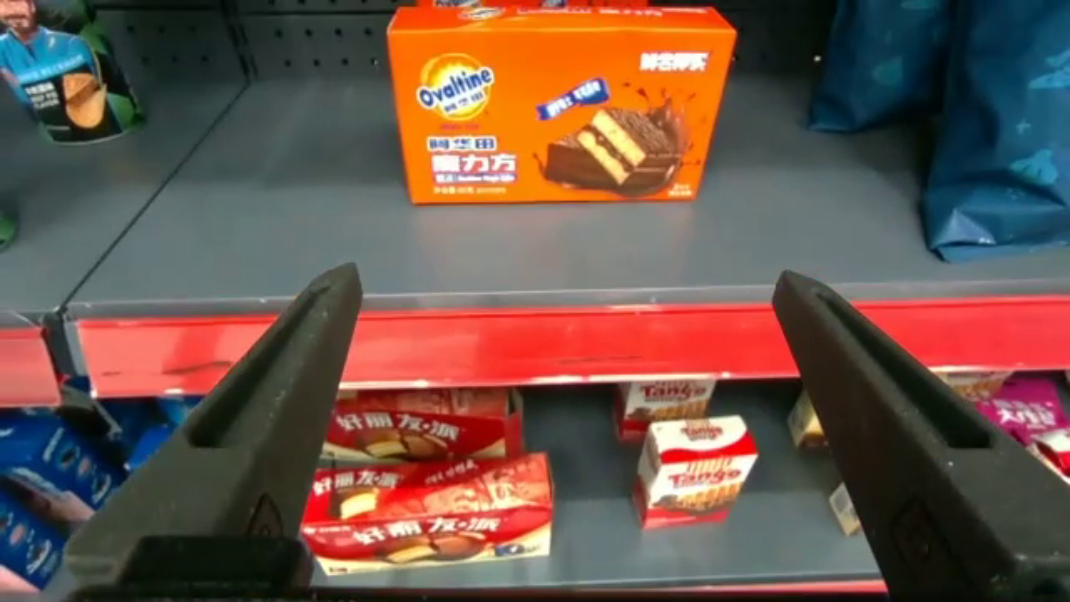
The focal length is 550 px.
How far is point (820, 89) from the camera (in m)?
0.416
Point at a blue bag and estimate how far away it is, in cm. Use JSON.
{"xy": [997, 193], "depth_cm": 29.3}
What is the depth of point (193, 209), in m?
0.338
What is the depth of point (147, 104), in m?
0.452
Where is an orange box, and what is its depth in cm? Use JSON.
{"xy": [559, 99], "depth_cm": 29.3}
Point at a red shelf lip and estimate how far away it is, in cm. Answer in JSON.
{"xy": [27, 373], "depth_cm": 27.1}
